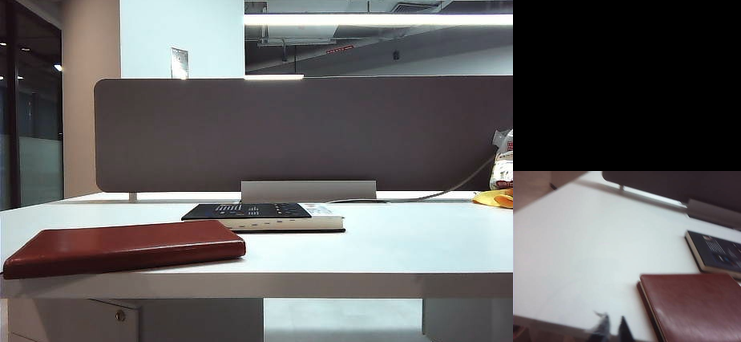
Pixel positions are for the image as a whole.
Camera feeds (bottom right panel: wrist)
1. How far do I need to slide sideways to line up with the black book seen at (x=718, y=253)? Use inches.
Maybe 9.3 in to the right.
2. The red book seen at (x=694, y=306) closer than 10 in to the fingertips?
yes
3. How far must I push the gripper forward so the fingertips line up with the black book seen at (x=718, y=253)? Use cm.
Approximately 31.4 cm.
